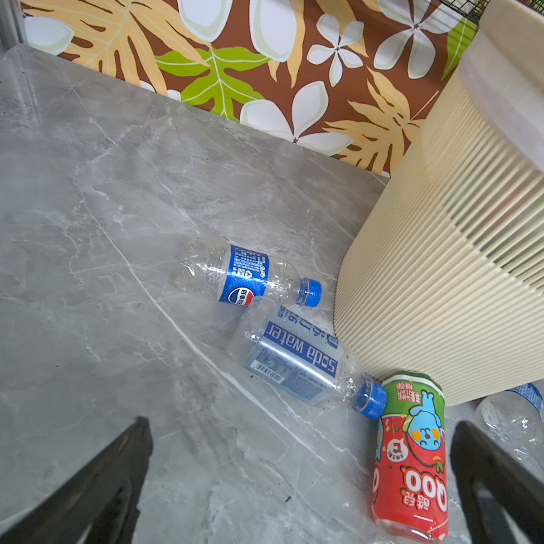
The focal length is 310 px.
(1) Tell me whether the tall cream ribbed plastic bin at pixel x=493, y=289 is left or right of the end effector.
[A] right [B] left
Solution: A
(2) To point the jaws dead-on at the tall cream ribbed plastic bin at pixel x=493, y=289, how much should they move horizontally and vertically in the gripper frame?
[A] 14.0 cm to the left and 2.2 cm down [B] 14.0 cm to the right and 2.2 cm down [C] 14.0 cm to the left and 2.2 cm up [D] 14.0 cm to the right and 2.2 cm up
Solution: B
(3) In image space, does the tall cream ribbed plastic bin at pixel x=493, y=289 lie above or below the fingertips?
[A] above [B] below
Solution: A
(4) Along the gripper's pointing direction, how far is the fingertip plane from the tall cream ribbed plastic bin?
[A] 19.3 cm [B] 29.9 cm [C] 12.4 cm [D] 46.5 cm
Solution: C
